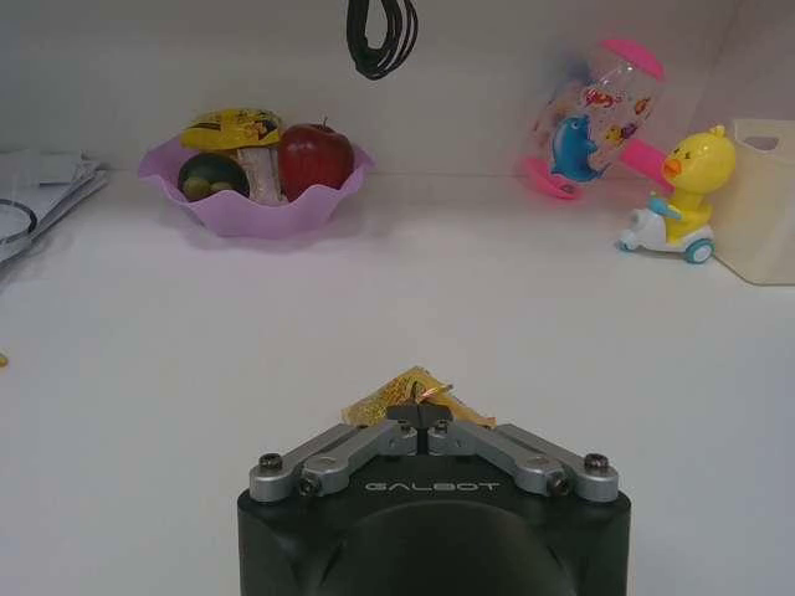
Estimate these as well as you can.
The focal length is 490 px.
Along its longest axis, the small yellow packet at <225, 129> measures nine centimetres.
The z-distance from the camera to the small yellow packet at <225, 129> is forty-seven centimetres.
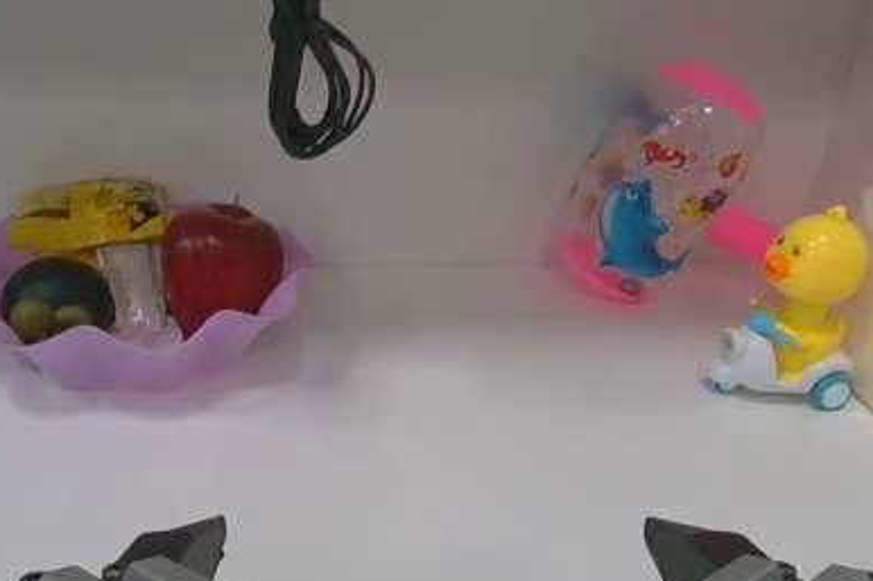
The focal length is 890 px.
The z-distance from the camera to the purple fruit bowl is forty-seven centimetres.
